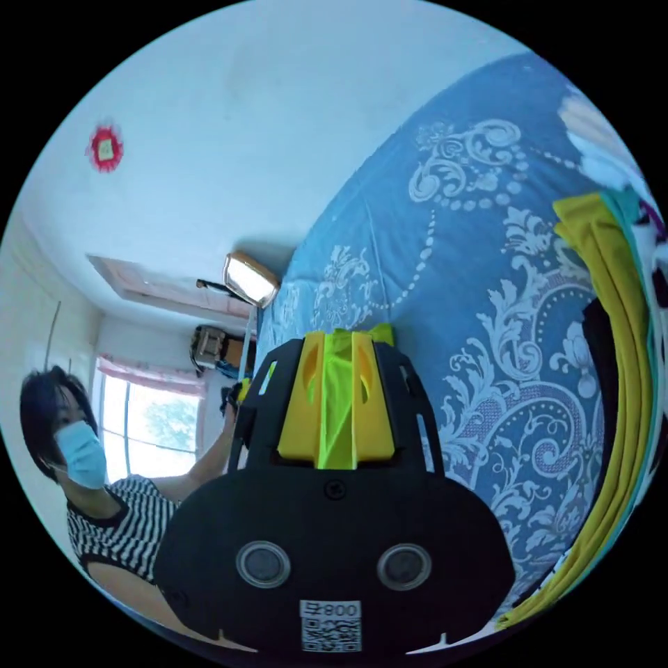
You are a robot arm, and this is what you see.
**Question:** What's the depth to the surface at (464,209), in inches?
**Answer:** About 7.8 inches.

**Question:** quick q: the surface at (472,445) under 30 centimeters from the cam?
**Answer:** Yes.

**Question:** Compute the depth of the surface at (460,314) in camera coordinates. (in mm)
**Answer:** About 198 millimeters.

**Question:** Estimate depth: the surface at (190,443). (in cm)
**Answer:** About 262.0 centimeters.

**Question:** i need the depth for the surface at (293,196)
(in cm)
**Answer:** About 62.3 centimeters.

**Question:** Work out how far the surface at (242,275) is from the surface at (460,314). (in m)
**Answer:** About 1.194 meters.

